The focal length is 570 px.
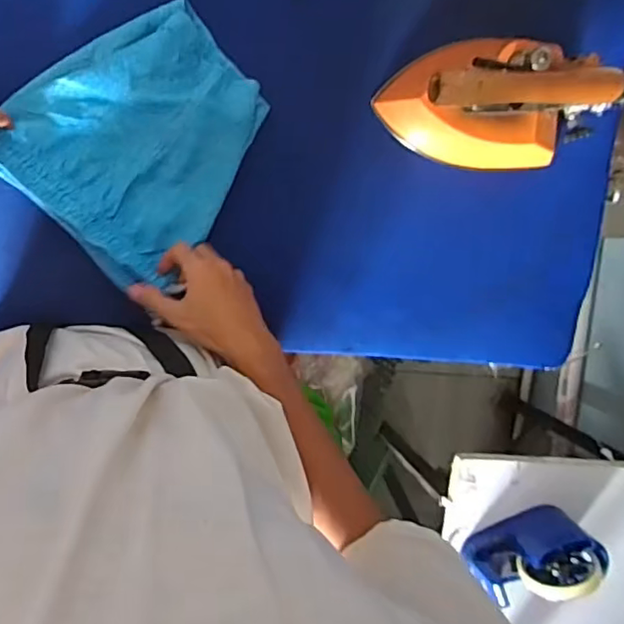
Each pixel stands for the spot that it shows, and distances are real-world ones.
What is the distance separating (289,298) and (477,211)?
233mm

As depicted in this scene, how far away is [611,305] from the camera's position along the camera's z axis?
56.10 inches

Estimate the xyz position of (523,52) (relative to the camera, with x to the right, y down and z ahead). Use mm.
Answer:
(202, -263, 621)

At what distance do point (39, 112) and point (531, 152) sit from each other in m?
0.52

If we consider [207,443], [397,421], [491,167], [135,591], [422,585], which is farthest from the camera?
[397,421]

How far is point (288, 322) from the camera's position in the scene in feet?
2.27

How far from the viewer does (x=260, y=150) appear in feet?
2.17

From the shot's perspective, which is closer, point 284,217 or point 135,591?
point 135,591

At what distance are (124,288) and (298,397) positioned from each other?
0.20m

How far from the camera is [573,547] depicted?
817 millimetres

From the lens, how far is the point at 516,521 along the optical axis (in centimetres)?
85.6

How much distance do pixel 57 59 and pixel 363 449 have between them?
103.5 centimetres

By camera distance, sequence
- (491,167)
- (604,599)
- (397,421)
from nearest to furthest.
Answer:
(491,167) → (604,599) → (397,421)

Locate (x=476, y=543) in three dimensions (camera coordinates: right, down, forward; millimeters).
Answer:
(206, 308, 842)

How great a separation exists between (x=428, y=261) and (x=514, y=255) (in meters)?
0.10

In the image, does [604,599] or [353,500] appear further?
[604,599]

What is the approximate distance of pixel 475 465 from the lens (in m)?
0.84

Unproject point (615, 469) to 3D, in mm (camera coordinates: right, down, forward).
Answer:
(391, 209, 885)

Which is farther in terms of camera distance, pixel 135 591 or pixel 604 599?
pixel 604 599

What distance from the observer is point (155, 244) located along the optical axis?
1.885 ft

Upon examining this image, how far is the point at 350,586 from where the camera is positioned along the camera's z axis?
28.9 centimetres

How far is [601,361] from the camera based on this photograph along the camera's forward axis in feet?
4.79

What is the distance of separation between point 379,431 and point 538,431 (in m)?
0.48
